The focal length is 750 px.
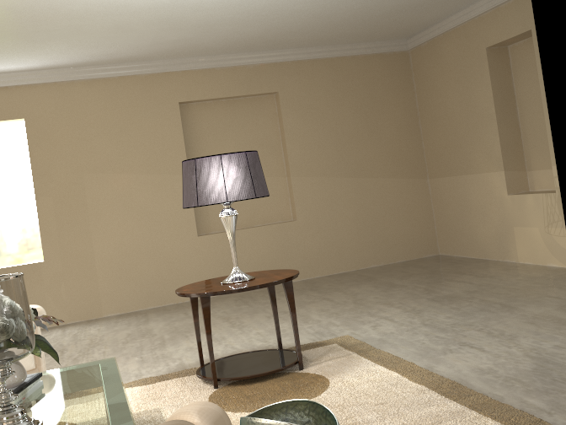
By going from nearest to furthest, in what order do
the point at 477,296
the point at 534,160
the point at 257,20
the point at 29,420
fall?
the point at 29,420
the point at 477,296
the point at 257,20
the point at 534,160

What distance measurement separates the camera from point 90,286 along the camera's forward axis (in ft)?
23.3

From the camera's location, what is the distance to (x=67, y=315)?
23.1 ft

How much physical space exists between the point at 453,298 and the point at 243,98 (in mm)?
3312

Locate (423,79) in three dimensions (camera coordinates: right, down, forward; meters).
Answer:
(1.49, -1.41, 7.81)

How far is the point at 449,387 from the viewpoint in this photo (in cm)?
326

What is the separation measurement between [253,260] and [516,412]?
487 centimetres

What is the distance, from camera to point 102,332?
6.24m

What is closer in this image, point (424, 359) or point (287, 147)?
point (424, 359)

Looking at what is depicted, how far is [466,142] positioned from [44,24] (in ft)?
13.1

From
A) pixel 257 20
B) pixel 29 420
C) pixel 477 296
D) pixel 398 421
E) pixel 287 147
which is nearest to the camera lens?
pixel 29 420

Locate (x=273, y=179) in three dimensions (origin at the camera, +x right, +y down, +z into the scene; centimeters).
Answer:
(-10, -35, 774)

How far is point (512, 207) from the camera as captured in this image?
259 inches

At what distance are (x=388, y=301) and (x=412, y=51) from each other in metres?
3.37

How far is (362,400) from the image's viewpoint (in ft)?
10.7

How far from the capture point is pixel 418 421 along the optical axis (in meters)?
2.90

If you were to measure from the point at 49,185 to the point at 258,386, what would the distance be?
158 inches

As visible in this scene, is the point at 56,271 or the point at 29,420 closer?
the point at 29,420

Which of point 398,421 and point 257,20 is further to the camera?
point 257,20

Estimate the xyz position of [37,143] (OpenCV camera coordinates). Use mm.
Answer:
(-2285, -642, 6983)

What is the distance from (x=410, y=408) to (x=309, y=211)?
470 centimetres

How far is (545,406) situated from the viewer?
2.89 metres

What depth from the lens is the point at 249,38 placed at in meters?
6.80
